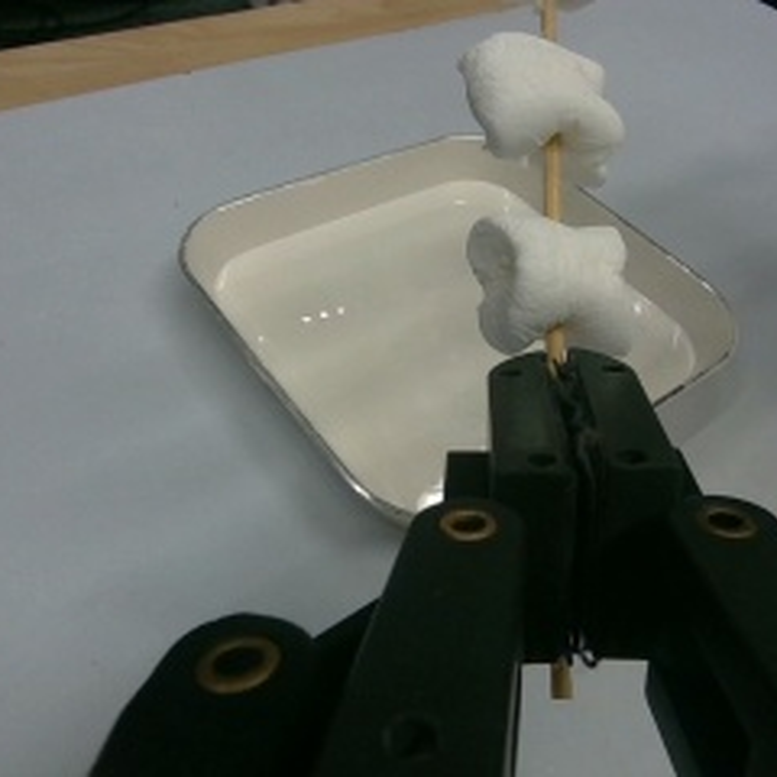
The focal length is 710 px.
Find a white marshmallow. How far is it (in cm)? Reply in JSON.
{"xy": [532, 85], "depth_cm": 9.8}
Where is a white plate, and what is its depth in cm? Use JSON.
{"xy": [325, 260], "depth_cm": 26.0}
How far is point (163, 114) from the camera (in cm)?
31.1
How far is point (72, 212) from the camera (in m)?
0.261
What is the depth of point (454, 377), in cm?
23.1
